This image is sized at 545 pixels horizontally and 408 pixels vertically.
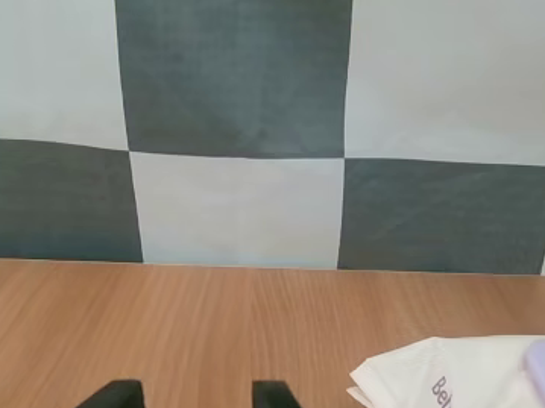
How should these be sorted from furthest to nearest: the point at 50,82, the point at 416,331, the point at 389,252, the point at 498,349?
1. the point at 389,252
2. the point at 50,82
3. the point at 416,331
4. the point at 498,349

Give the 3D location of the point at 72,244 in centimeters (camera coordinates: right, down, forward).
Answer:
(-16.1, 3.3, 47.0)

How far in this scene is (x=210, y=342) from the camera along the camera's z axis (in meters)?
0.367

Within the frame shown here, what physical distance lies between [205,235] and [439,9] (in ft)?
0.742

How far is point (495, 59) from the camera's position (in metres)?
0.388

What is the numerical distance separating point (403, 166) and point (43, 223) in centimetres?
28.1

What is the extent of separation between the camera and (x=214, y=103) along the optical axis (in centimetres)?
41.4

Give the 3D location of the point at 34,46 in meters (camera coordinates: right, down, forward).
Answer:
(-0.162, -0.107, 0.405)

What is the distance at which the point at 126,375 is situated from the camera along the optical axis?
337 millimetres

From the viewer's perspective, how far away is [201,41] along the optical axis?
1.306 ft

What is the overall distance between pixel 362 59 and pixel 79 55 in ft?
0.624

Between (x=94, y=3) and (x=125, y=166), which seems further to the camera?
(x=125, y=166)

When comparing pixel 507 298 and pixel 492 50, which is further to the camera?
pixel 507 298

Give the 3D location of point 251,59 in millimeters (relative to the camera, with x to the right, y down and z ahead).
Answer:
(-14, -96, 403)

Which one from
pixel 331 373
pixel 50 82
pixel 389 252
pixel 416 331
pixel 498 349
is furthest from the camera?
pixel 389 252

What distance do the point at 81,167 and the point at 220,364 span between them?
19.1 centimetres

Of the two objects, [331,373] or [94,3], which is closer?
[331,373]

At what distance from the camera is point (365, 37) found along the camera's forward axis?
394 mm

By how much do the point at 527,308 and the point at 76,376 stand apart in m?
0.302

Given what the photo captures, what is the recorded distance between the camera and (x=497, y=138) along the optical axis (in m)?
0.420

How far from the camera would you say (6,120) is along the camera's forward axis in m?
0.430

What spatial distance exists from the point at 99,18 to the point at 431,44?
0.217 meters

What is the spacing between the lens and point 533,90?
396mm
